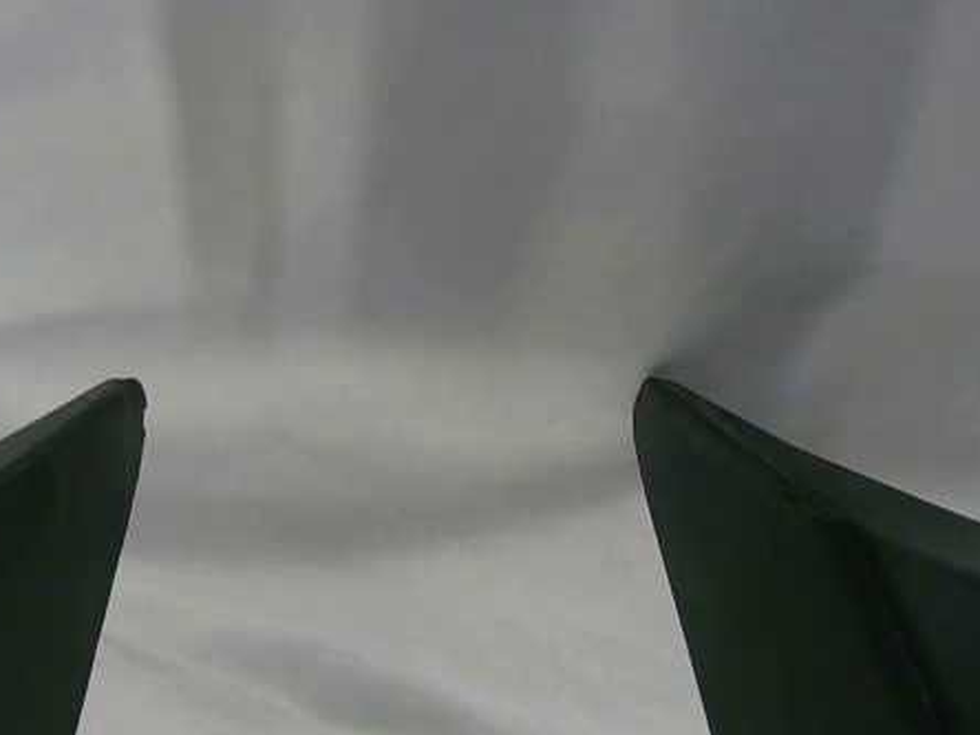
Seen from the camera, the white fabric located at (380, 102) lies at a depth of 5.4 inches.
